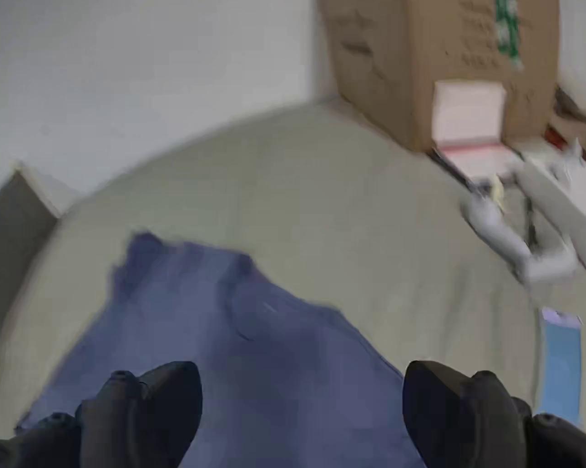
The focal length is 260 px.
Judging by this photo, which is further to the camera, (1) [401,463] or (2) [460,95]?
(2) [460,95]

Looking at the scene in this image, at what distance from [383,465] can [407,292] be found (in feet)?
0.703

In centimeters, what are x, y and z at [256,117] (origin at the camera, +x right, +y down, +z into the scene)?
(-14.6, -47.2, 97.5)

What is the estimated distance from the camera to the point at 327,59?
0.886m

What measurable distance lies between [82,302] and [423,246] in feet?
2.231

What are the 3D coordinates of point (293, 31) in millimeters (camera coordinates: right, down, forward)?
(-3, -778, 796)

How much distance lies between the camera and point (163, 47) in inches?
28.66

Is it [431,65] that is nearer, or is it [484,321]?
[484,321]

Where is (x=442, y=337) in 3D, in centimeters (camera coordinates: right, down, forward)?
(17.9, 12.1, 25.7)

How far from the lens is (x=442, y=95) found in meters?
0.448

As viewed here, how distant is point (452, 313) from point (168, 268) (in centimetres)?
45.1

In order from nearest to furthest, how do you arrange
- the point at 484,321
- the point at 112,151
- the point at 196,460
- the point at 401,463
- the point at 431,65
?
1. the point at 401,463
2. the point at 196,460
3. the point at 484,321
4. the point at 431,65
5. the point at 112,151

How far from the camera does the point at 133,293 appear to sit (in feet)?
1.331

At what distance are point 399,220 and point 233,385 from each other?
34.9cm

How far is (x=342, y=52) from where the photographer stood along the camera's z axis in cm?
70.5

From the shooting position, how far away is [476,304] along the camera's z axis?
272 millimetres

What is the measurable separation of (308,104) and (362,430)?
1043mm

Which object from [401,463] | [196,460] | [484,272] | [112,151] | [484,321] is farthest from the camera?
[112,151]

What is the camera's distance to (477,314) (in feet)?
0.861

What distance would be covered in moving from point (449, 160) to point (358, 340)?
1.476ft

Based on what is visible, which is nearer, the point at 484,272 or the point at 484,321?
the point at 484,321

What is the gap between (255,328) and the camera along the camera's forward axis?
321 millimetres

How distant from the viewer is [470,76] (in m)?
0.414
